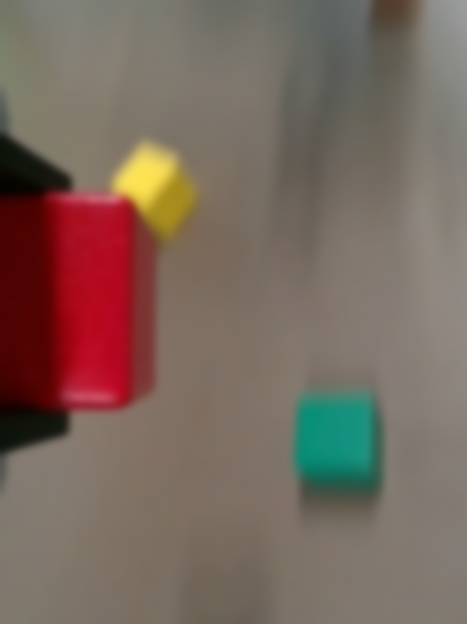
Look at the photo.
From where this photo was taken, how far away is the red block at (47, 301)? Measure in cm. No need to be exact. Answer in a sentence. In this image, the depth of the red block at (47, 301) is roughly 14 cm.
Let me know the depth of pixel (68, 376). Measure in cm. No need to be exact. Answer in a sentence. Pixel (68, 376) lies at roughly 14 cm from the camera.
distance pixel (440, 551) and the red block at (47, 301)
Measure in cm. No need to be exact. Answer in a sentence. The distance separating pixel (440, 551) and the red block at (47, 301) is roughly 32 cm.
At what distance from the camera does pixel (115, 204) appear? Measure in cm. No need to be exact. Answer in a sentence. The scene depth at pixel (115, 204) is 15 cm.
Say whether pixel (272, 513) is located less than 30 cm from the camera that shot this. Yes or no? No
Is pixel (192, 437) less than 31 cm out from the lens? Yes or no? No
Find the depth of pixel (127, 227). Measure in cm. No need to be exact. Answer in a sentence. From where the picture was taken, pixel (127, 227) is about 14 cm away.
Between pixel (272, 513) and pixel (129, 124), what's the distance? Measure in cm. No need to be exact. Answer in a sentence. The distance of pixel (272, 513) from pixel (129, 124) is about 44 cm.
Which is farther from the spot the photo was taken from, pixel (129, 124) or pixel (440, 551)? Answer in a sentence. Of pixel (129, 124) and pixel (440, 551), the more remote from the camera is pixel (129, 124).
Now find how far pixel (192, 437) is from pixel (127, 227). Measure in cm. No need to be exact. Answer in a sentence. Pixel (192, 437) lies at a distance from pixel (127, 227) of about 34 cm.
